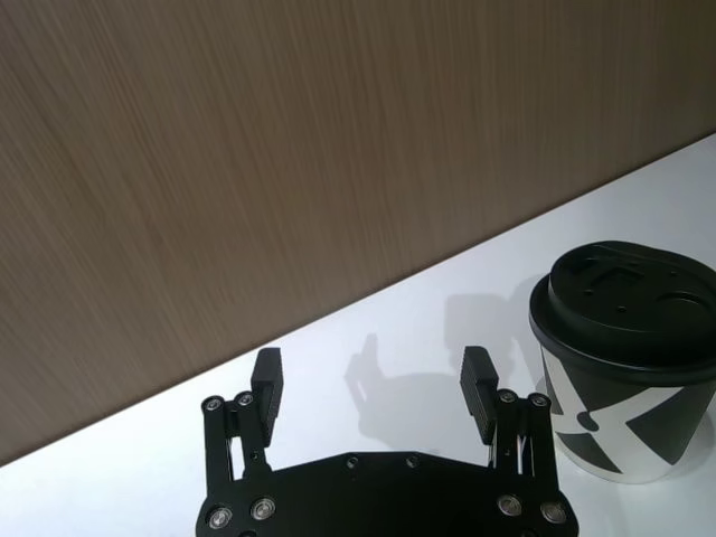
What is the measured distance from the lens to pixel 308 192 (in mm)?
368

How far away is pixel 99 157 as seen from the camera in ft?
0.947

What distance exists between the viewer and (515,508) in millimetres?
108

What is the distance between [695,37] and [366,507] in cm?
66.1

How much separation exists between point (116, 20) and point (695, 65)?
2.076ft

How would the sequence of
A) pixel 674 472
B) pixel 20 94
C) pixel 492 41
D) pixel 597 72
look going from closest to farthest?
1. pixel 674 472
2. pixel 20 94
3. pixel 492 41
4. pixel 597 72

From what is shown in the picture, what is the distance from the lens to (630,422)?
0.639 ft

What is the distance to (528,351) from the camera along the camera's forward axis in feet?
1.061

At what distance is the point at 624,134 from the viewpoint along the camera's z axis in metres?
0.528

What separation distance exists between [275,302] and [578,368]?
0.872 feet

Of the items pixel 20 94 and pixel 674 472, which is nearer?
pixel 674 472

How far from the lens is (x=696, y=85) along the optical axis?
0.555m

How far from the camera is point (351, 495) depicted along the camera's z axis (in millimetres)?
112

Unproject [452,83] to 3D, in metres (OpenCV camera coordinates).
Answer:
(0.085, -0.167, 0.390)

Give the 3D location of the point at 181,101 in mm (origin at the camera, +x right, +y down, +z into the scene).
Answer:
(-119, -116, 298)

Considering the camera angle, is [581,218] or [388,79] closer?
[388,79]

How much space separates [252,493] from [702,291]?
0.196m

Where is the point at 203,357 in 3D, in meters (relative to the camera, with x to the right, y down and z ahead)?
(-0.134, 0.075, 0.381)

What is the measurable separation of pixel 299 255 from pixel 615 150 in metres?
0.415

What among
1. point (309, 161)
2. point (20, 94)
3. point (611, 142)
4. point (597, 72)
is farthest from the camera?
point (611, 142)

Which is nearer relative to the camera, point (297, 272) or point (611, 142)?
point (297, 272)

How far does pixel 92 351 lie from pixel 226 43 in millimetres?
249

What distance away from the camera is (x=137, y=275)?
330 mm
